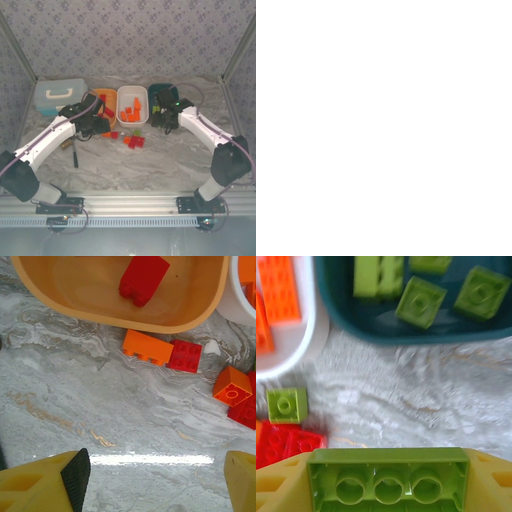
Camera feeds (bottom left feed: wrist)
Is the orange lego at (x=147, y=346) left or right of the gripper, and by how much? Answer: Just about 0.8 cm left.
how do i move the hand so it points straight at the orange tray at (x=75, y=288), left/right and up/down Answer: Go 8.0 cm left and 6.9 cm up.
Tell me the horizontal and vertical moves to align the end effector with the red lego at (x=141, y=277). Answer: Shift it 1.2 cm left and 7.8 cm up.
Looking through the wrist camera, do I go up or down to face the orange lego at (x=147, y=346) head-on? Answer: Camera frame says up.
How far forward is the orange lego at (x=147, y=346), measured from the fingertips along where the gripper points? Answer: About 13.0 cm, forward only.
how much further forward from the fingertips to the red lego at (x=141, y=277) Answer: Around 14.4 cm forward.
